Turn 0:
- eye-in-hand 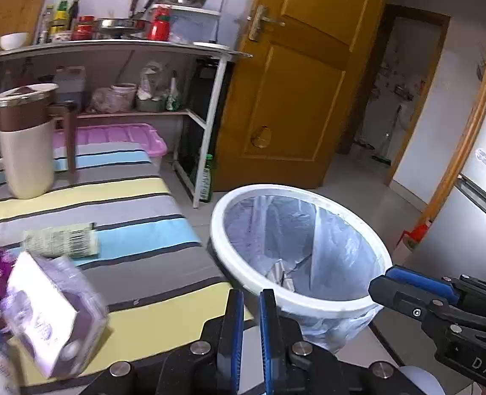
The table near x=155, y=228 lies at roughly 0.27m from the camera.
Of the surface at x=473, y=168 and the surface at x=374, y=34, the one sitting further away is the surface at x=374, y=34.
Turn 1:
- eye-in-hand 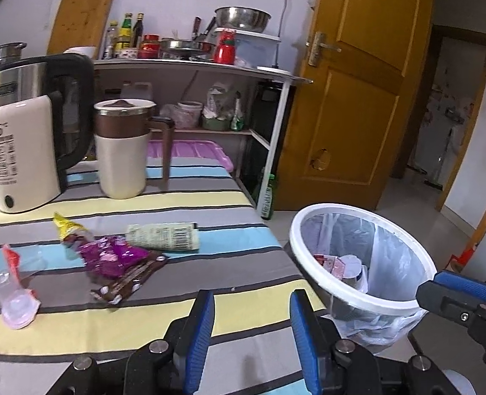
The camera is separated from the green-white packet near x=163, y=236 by 0.27m.
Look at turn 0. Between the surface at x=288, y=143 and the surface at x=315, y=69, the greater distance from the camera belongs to the surface at x=288, y=143.
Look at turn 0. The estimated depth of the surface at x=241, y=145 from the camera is 1.31m.
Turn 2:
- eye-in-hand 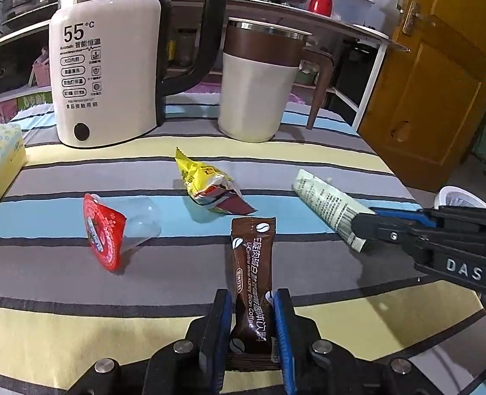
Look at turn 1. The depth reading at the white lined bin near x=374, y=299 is 0.24m.
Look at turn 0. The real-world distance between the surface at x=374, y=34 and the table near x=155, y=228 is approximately 1.69m.
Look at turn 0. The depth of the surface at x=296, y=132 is 1.43m.
